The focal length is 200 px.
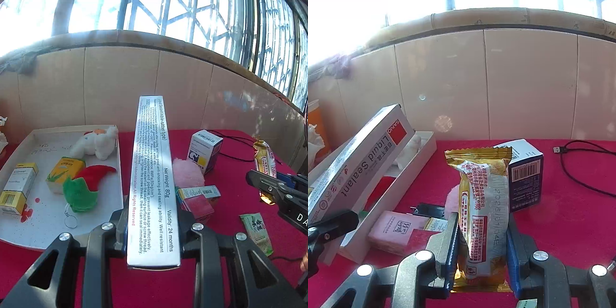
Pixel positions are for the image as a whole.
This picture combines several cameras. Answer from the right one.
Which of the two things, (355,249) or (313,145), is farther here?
(313,145)

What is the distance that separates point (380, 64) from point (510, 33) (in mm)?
295

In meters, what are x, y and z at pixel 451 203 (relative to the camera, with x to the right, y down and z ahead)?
(-0.013, 0.059, 0.230)

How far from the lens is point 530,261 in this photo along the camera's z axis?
0.069 m

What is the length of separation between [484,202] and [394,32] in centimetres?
47.4

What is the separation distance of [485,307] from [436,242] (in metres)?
0.123

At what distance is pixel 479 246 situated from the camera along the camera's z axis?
88 mm

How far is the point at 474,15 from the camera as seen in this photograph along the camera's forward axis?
35.8 centimetres

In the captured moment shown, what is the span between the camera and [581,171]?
305mm

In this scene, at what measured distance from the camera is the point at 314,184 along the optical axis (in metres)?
0.336

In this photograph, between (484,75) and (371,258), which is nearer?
(371,258)

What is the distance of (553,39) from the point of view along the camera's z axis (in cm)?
32.3

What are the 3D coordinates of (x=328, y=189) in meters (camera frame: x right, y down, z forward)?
(-0.112, 0.026, 0.135)

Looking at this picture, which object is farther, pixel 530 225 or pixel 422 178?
pixel 422 178

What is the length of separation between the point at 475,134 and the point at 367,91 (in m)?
0.297

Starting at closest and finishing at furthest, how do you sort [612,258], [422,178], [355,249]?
[612,258] → [355,249] → [422,178]

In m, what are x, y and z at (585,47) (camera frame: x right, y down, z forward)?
(0.251, -0.235, 0.311)

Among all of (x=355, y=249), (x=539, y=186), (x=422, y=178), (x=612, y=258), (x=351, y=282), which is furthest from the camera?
(x=422, y=178)

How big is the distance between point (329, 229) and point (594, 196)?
332 millimetres

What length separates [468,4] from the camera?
0.480 meters

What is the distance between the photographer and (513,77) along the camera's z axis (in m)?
0.379

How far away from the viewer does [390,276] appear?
0.067m

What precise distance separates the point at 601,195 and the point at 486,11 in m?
0.427
